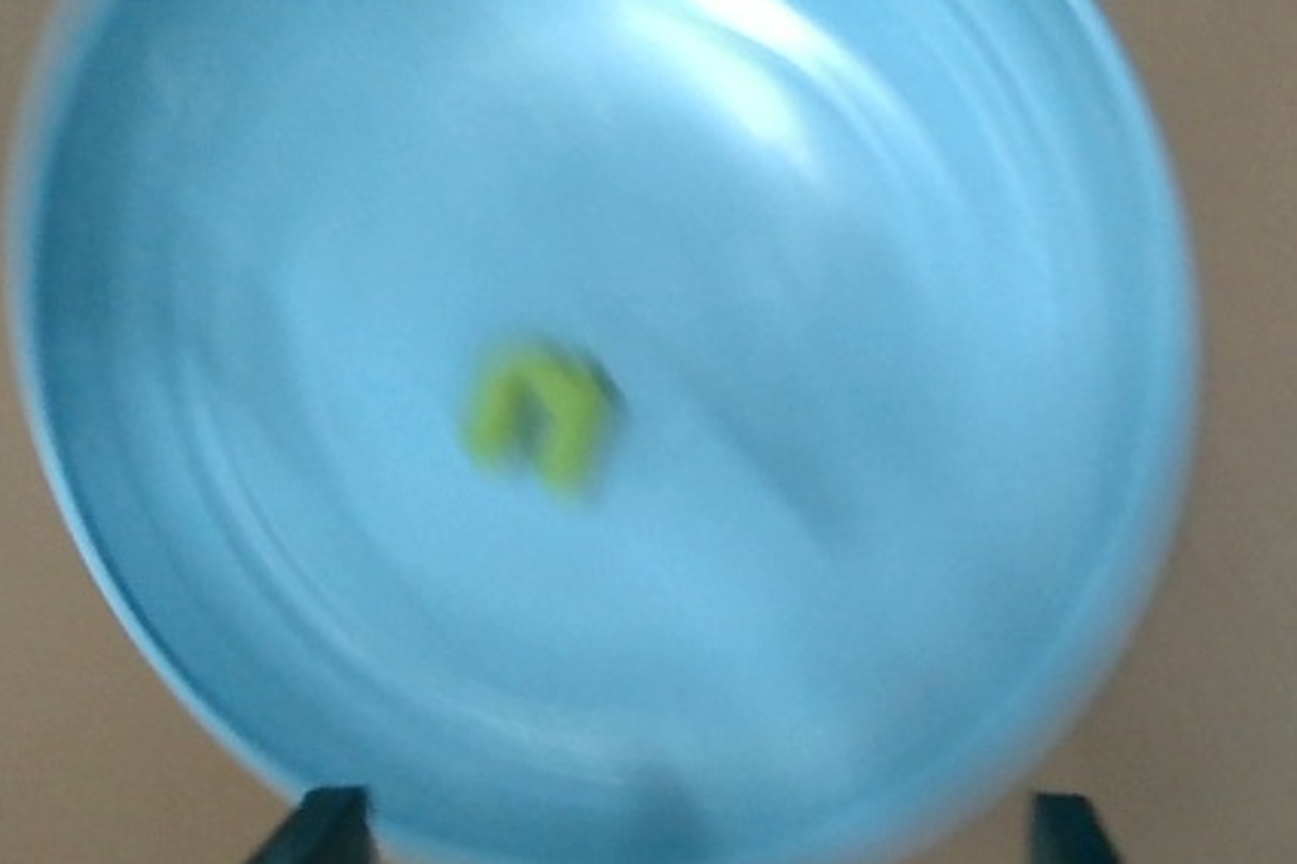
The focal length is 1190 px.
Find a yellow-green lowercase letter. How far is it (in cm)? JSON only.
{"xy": [544, 416], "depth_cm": 21.7}
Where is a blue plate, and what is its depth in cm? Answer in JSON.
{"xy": [337, 74], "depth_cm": 21.0}
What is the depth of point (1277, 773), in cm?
22.1
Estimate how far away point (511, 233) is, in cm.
21.2
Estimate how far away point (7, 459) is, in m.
0.241
